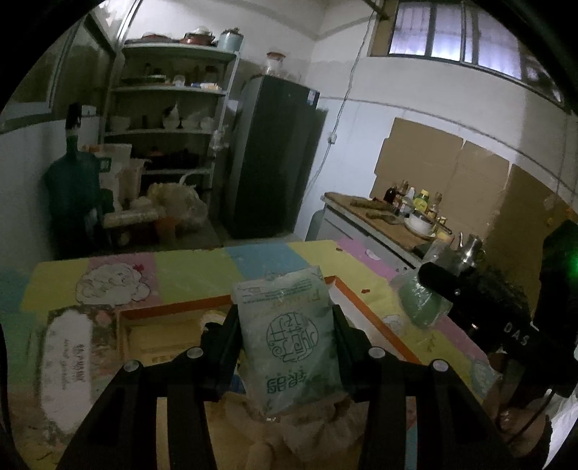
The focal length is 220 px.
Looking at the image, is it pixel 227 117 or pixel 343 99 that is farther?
pixel 227 117

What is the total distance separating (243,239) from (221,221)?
299mm

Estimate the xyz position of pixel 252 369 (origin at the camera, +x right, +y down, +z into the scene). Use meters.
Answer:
(-0.016, 0.055, 0.092)

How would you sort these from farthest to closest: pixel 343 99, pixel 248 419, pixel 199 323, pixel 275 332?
pixel 343 99
pixel 199 323
pixel 248 419
pixel 275 332

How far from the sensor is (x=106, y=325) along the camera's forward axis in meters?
0.140

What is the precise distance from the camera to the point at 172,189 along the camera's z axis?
96.1 centimetres

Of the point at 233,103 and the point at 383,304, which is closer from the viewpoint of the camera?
the point at 383,304

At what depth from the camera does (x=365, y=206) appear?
1.139m

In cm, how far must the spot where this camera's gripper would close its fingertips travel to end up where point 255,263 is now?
25.0

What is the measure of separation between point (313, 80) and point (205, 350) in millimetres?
2581

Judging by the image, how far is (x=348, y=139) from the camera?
5.435 ft

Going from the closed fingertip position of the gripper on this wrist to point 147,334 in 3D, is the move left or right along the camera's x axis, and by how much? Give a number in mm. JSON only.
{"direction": "left", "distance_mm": 152}

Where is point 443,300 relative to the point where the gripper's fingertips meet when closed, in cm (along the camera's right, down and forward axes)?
(13.0, 0.6, 1.8)

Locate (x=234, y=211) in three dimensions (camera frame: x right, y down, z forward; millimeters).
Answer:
(-461, -348, 1872)

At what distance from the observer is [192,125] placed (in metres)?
1.452

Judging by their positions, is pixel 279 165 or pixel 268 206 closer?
pixel 279 165

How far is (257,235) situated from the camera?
215.1 centimetres

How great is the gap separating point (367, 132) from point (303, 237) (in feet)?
4.081

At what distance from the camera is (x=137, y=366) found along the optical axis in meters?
0.063

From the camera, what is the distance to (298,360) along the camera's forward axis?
9.3 centimetres

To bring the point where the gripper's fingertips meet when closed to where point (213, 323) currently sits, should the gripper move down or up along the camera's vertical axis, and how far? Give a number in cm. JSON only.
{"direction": "down", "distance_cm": 3.6}

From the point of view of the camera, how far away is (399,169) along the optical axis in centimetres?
130.1

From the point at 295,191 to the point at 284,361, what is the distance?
2.136m

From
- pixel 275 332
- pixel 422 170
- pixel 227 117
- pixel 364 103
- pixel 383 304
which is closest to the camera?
pixel 275 332

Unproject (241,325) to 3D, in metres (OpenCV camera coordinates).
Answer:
(-0.022, 0.036, 0.101)

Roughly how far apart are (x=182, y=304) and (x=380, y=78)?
6.453 feet

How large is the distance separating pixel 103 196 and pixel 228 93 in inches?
48.71
